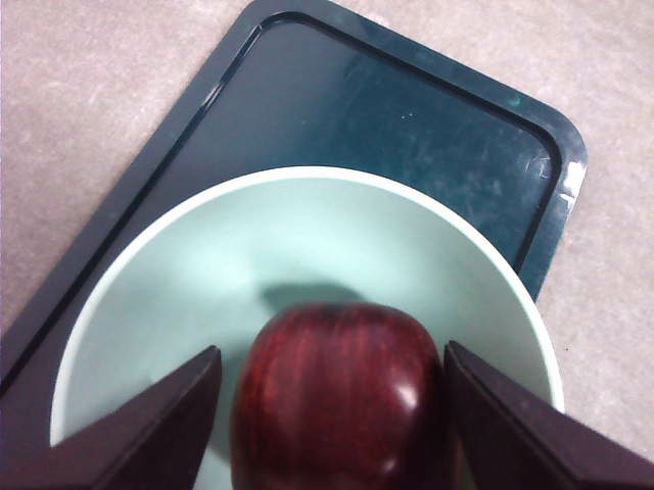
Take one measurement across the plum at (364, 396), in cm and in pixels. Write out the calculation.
Actual span ~ 5.0 cm
Endpoints: (235, 396), (444, 396)
Span in the image = 444 - 235 = 209 px
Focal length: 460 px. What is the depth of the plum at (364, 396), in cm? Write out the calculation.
Depth = focal length * actual span / span in the image = 460 * 5.0 / 209 = 11.0 cm
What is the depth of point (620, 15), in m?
0.231
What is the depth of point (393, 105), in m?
0.205
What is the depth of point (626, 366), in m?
0.179
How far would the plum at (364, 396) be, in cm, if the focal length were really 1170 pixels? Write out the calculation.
Depth = focal length * actual span / span in the image = 1170 * 5.0 / 209 = 28.0 cm
